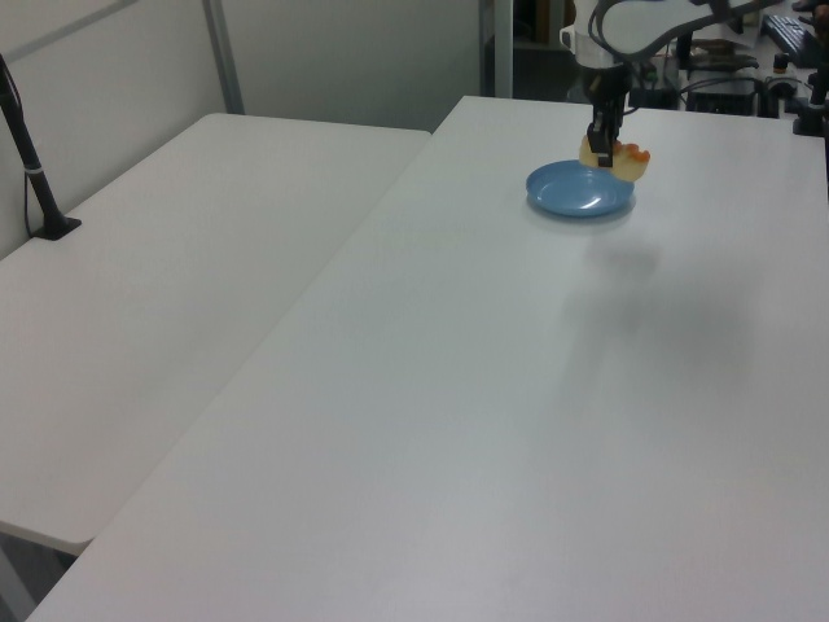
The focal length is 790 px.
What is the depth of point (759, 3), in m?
0.899
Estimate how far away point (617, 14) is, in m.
0.976
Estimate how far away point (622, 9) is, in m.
0.970
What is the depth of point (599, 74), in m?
1.167
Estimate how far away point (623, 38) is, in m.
0.986
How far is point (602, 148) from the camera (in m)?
1.224
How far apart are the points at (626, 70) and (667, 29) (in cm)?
19.1
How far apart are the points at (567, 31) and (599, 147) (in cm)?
17.9
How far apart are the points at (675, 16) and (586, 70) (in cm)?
22.8
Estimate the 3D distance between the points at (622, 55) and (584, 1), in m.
0.126
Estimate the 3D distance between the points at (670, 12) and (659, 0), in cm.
1.9
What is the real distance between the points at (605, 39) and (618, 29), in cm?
2.7
